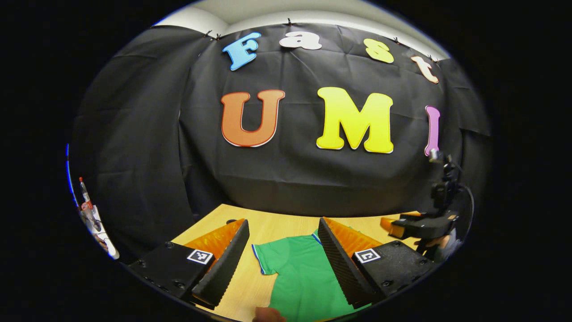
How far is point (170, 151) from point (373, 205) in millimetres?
999

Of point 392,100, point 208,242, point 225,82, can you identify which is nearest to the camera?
point 208,242

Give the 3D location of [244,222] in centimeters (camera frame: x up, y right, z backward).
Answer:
(-7.2, -4.3, -13.4)

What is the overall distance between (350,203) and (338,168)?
0.608 feet

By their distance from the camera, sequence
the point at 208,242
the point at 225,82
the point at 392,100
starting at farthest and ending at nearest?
the point at 225,82, the point at 392,100, the point at 208,242

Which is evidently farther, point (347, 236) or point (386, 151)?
point (386, 151)

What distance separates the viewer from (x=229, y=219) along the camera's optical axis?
509 millimetres

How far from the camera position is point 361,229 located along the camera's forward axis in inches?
17.41

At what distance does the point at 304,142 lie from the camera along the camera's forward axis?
0.536 m

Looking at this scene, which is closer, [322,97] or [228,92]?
[322,97]

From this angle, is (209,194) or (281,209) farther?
(209,194)

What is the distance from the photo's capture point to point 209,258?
0.198ft

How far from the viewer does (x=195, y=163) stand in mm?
641

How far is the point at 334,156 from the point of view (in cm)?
51.4

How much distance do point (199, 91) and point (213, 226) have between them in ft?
2.455

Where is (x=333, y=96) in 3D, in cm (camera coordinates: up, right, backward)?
(30.4, 19.6, -49.4)

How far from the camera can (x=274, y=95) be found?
21.42 inches

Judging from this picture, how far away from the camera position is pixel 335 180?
1.715 feet

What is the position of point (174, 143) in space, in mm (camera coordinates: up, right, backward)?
(113, -570, -574)

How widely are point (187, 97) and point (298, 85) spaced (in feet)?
2.009

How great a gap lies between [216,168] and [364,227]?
71.6cm

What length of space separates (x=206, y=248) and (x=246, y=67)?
0.806m

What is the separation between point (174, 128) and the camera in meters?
0.567
